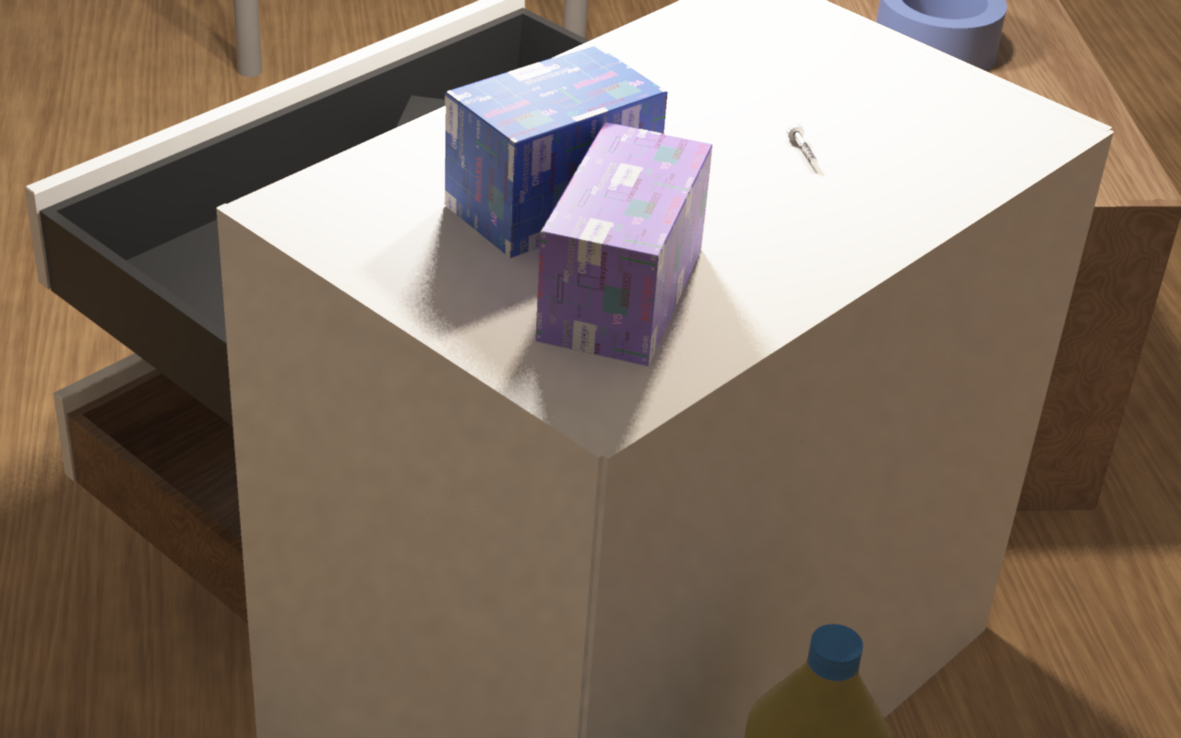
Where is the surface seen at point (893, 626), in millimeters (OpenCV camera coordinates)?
(221, 188, 1380)

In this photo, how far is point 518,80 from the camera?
1.107 m

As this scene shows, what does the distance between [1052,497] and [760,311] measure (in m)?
0.673

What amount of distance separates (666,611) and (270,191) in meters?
0.345

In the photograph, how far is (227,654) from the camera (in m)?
1.472

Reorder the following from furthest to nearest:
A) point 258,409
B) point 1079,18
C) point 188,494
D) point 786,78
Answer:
point 1079,18, point 188,494, point 786,78, point 258,409

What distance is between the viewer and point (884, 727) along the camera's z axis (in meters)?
1.122

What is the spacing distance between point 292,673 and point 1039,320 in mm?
575

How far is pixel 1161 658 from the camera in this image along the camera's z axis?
1526mm

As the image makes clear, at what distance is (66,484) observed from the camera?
5.305 ft

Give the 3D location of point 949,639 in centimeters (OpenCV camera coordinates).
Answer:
(28.2, 21.3, 148.6)

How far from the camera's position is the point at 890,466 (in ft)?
4.062

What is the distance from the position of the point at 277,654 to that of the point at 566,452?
0.431 m

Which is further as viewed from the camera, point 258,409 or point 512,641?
point 258,409

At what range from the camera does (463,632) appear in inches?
44.47

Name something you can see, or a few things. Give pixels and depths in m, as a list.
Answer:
- bolt (797,136): 1.213 m

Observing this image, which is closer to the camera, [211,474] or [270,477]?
[270,477]

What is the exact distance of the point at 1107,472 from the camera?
170.8 centimetres
